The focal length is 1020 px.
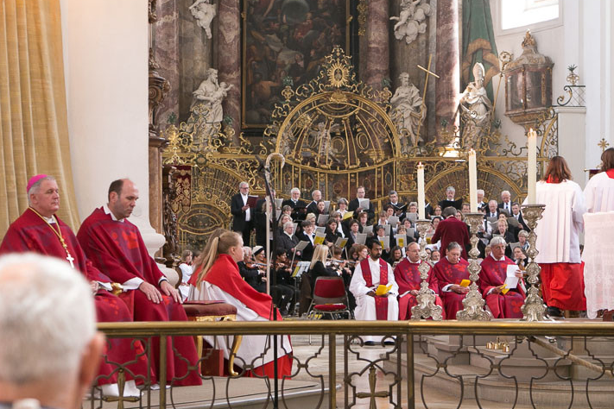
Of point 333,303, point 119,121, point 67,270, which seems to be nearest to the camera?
point 67,270

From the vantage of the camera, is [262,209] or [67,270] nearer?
[67,270]

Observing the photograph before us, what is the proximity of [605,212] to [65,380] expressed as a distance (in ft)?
28.1

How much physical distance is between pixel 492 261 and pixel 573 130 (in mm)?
8544

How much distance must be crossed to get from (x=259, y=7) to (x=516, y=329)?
65.5ft

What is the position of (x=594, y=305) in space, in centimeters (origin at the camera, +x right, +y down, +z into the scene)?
(281, 98, 989)

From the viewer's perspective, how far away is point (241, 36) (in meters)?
23.9

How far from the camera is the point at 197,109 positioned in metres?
22.4

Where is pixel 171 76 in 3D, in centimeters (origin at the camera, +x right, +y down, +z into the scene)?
(-290, -274, 2193)

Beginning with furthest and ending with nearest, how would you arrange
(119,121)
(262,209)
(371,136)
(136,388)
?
(371,136), (262,209), (119,121), (136,388)

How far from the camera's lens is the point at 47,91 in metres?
8.10

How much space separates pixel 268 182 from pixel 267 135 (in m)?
12.8

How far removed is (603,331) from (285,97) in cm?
1855

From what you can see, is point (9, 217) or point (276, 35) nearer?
point (9, 217)

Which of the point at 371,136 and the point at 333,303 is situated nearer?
the point at 333,303

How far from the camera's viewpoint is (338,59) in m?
22.6

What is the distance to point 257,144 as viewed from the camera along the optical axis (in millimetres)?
23648

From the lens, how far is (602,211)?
34.0 ft

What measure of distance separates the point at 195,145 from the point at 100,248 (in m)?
14.2

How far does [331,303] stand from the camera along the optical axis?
13.2 m

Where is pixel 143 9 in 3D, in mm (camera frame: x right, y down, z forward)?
(-1411, -1685, 8871)

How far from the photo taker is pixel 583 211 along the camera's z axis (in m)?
10.9

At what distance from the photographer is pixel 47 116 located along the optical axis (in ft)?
26.6
